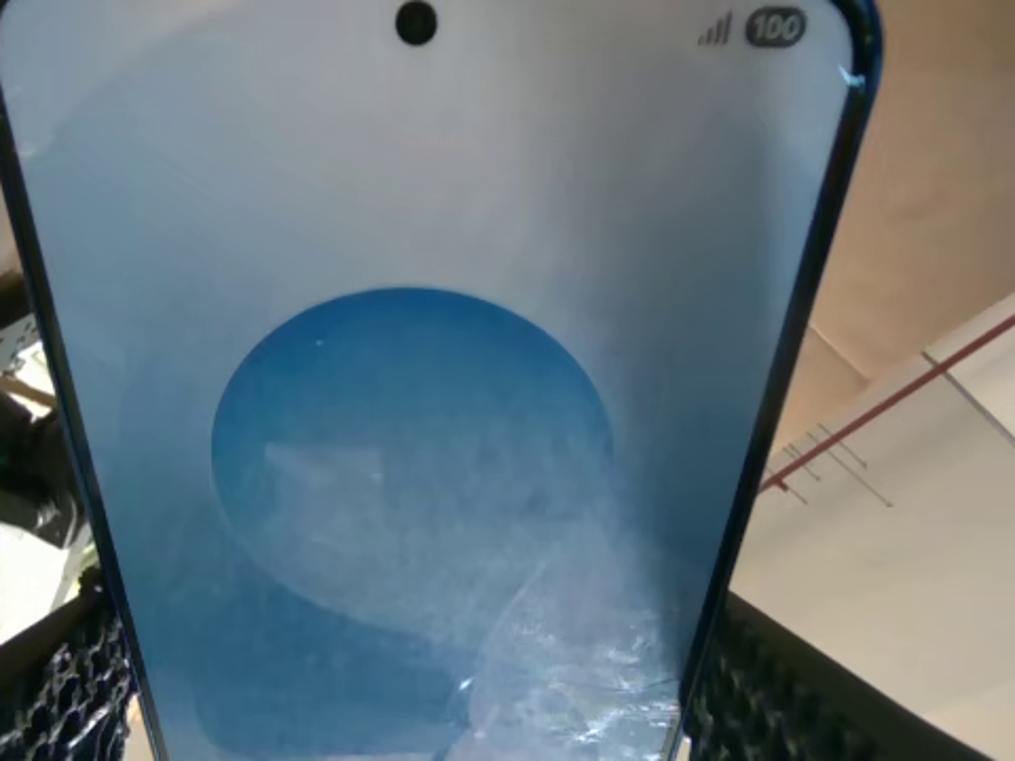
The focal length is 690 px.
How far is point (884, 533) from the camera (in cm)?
242.2
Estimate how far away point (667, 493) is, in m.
0.076
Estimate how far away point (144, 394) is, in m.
0.072
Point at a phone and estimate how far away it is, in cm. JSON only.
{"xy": [426, 229], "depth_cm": 6.4}
